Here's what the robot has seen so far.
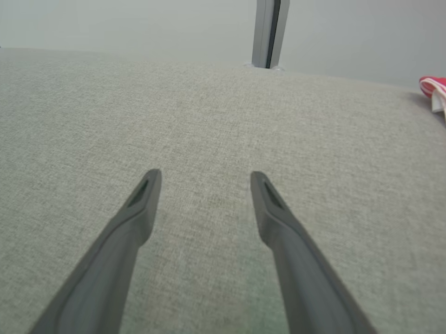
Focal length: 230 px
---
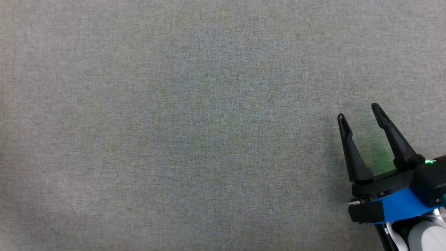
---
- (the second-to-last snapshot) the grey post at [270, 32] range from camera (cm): 50.4
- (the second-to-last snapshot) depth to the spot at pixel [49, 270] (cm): 10.3
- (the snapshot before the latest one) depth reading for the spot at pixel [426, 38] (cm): 42.6
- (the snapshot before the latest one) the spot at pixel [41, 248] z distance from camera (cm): 11.0
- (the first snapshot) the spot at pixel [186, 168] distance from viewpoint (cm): 14.8
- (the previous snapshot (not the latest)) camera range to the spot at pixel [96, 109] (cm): 19.6
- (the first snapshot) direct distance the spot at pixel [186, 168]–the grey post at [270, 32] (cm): 48.3
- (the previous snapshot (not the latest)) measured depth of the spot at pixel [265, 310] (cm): 9.7
